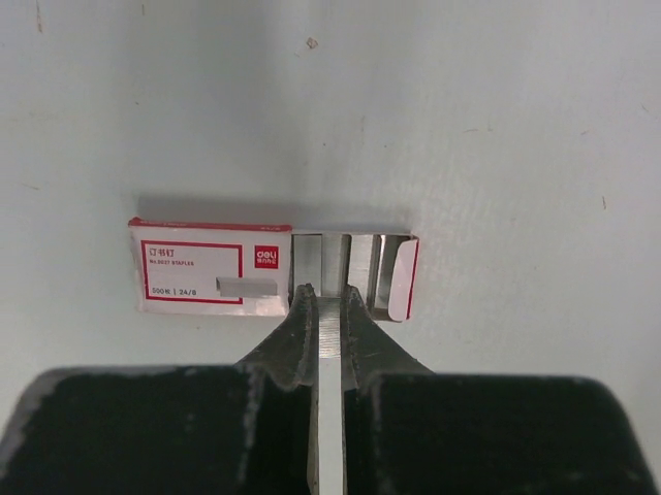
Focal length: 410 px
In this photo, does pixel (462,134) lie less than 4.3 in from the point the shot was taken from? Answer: nope
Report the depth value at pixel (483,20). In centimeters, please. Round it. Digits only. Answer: 15
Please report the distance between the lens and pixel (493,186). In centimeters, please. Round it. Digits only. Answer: 17
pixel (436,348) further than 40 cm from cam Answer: nope
